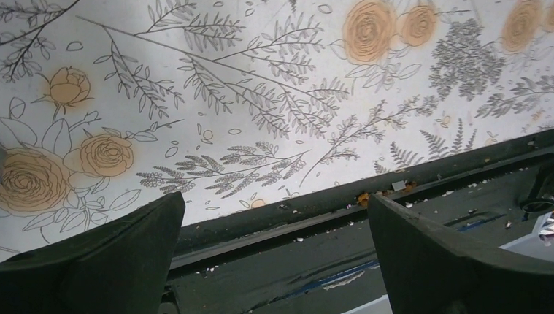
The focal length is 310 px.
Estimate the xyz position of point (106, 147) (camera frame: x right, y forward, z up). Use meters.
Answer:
(-0.093, 0.171, 0.005)

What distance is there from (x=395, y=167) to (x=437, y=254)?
0.627ft

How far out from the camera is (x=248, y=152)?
0.206 m

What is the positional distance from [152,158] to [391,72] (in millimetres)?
169

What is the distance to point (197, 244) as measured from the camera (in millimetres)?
241

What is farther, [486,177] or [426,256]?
[486,177]

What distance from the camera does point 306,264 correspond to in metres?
0.276

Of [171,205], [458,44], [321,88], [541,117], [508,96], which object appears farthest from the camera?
[541,117]

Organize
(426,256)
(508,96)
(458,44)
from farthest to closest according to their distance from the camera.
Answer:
1. (508,96)
2. (458,44)
3. (426,256)

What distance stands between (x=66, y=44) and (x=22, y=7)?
19 mm

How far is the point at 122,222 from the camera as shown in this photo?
0.102 m

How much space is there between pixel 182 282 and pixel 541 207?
424mm

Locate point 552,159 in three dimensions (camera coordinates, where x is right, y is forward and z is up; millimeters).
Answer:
(321, 360, -3)

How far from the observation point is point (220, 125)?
190 millimetres

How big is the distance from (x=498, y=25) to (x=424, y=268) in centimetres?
23.7

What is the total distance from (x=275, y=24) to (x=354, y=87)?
0.233 ft

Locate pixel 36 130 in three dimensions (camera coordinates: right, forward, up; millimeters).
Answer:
(-119, 155, 13)

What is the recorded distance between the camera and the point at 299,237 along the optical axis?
261 mm

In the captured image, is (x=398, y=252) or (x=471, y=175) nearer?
(x=398, y=252)

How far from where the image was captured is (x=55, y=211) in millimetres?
176

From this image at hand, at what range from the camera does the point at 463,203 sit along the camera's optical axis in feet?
1.079

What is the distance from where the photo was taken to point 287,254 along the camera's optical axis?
0.856 feet

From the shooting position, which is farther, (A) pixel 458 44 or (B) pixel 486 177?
(B) pixel 486 177
